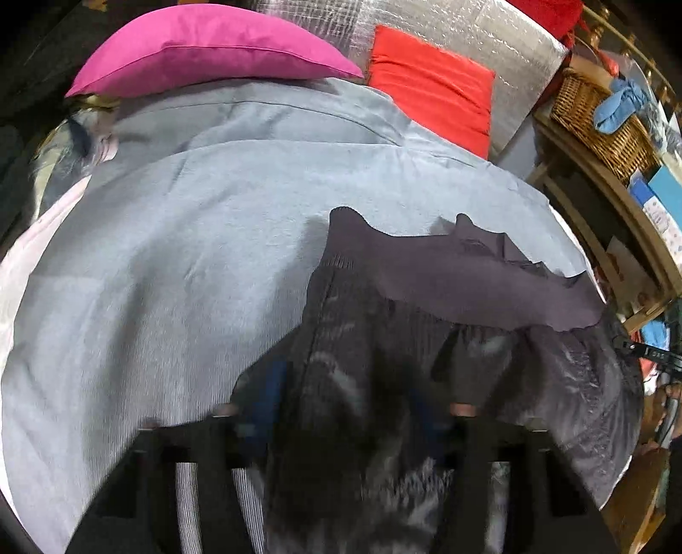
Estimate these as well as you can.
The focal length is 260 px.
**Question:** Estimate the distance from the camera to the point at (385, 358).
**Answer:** 13.9 cm.

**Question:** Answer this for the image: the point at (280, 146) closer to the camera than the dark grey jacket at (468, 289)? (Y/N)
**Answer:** N.

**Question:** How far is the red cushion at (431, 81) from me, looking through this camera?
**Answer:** 49.5 cm.

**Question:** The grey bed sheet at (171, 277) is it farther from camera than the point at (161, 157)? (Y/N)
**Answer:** N.

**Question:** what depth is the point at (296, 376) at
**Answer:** 11.8 cm.

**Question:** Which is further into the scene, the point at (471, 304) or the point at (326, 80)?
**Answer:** The point at (326, 80).

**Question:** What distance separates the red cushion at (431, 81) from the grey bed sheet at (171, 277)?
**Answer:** 73.7 cm.

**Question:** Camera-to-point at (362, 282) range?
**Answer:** 16.9 cm.

